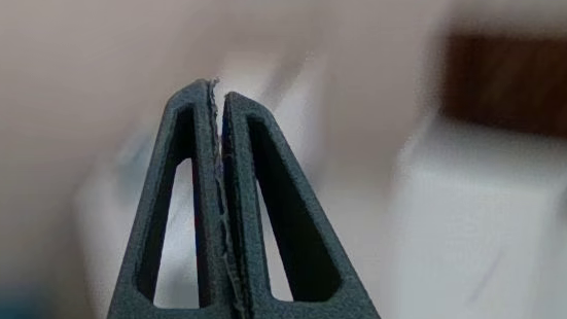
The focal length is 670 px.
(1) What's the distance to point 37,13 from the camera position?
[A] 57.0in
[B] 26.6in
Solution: A
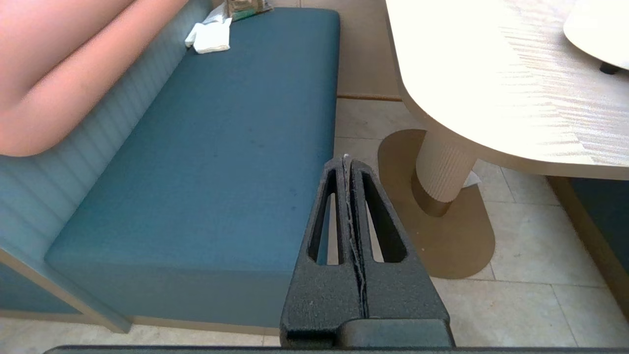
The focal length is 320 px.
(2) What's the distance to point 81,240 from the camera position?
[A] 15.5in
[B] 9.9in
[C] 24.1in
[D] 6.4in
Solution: C
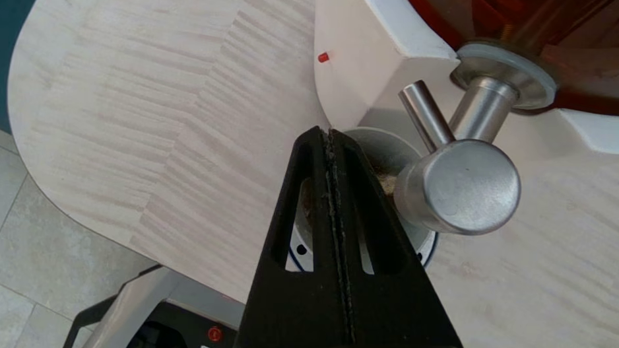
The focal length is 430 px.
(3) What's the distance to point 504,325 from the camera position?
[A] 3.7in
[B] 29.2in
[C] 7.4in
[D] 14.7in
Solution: D
